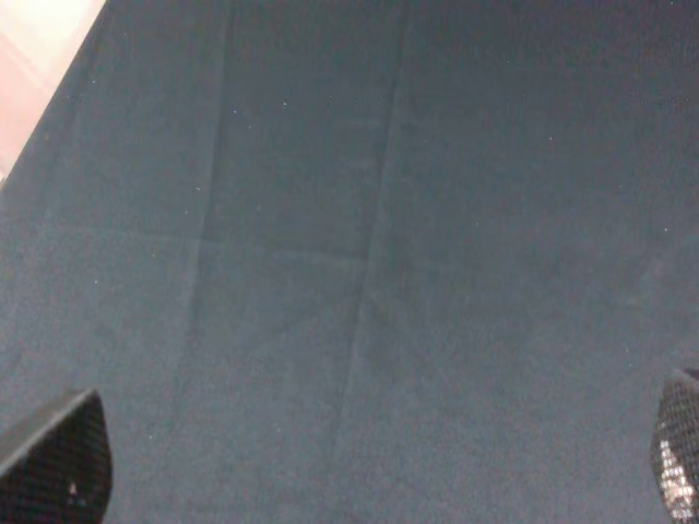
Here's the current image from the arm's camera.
* **the surface at 452,42 camera depth:** 0.516 m
* **the surface at 590,326 camera range:** 0.396 m
* **distance from camera to the surface at 123,274:** 0.397 m
* **the surface at 514,269 depth from viewpoint:** 0.415 m
* **deeper of the surface at 680,260 and the surface at 551,436:** the surface at 680,260
* **the surface at 680,260 / the surface at 551,436 distance:** 0.152 m
* **the surface at 146,442 depth from viewpoint:** 0.347 m
